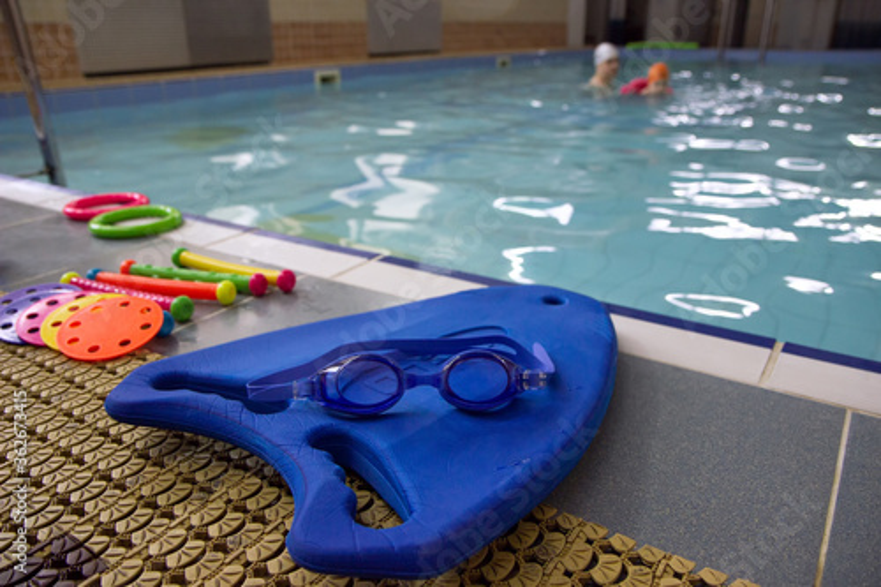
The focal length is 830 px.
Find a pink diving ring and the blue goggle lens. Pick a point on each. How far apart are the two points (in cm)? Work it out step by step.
Pink diving ring: pixel (103, 200), depth ≈ 130.6 cm
Blue goggle lens: pixel (367, 383), depth ≈ 64.5 cm
Difference across the image ≈ 52.1 cm
Depth difference = 130.6 - 64.5 = 66.1 cm
Total distance = sqrt(difference across the image^2 + depth difference^2) = sqrt(52.1^2 + 66.1^2) = 84.2 cm
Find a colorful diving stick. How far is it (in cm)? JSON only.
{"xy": [198, 275], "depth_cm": 95.5}
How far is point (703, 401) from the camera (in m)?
0.718
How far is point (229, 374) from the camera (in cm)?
67.7
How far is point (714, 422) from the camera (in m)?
0.689
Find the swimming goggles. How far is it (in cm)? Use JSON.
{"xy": [413, 367], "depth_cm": 68.7}
